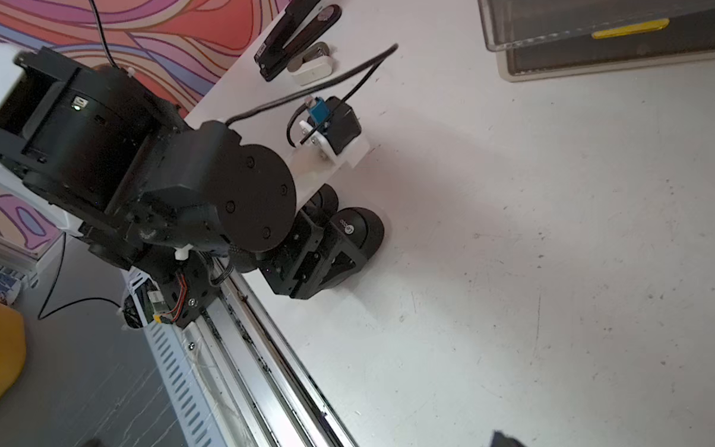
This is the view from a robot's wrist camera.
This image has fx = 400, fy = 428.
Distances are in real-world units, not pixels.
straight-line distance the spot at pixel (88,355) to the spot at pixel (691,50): 30.0 in.
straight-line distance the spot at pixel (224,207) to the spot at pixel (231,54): 25.5 in.
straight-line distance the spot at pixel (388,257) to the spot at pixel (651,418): 9.0 in.
